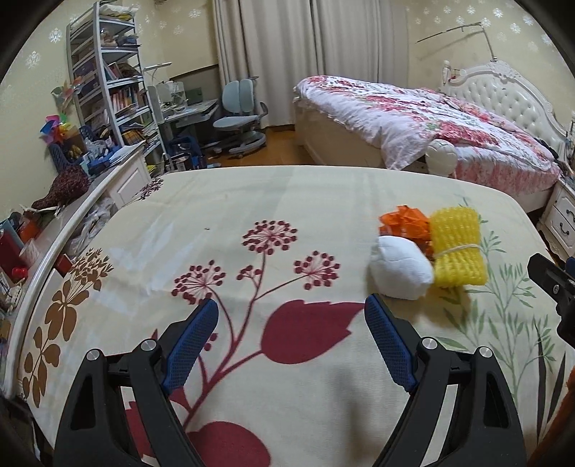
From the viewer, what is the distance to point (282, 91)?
2201 mm

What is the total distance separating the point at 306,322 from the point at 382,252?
77 mm

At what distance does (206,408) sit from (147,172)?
4.270 feet

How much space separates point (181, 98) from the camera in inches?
74.44

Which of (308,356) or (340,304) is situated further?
(340,304)

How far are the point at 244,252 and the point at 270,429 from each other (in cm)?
16.1

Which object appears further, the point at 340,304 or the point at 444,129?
the point at 444,129

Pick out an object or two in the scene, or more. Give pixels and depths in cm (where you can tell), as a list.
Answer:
- flowered tablecloth [251, 200]: 28.4 cm
- shelf [104, 89]
- orange wrapper [406, 221]: 17.1 cm
- white wad [399, 268]: 14.4 cm
- cluttered ledge [54, 223]

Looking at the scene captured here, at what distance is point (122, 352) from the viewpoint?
0.136 meters

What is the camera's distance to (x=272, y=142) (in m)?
2.268

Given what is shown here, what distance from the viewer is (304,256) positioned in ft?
0.675

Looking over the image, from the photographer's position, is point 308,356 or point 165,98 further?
point 165,98

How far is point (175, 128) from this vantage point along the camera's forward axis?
5.381ft

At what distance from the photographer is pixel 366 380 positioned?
11.9 cm

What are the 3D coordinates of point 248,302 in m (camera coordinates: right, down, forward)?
(-0.033, 0.050, 0.174)

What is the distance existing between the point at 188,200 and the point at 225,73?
8.211 feet

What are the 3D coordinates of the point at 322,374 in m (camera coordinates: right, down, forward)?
(0.022, 0.088, 0.127)

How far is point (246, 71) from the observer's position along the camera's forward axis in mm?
1943
